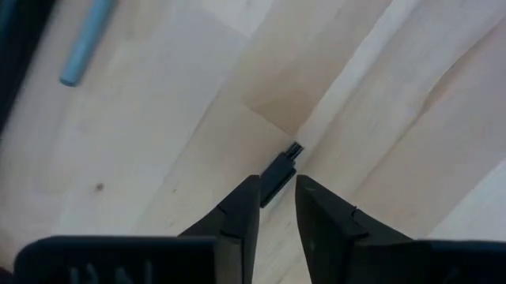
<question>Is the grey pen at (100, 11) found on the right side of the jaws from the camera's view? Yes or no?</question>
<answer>No.</answer>
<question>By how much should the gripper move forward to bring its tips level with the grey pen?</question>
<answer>5.0 centimetres.</answer>
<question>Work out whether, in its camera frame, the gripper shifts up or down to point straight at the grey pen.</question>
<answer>Up.</answer>
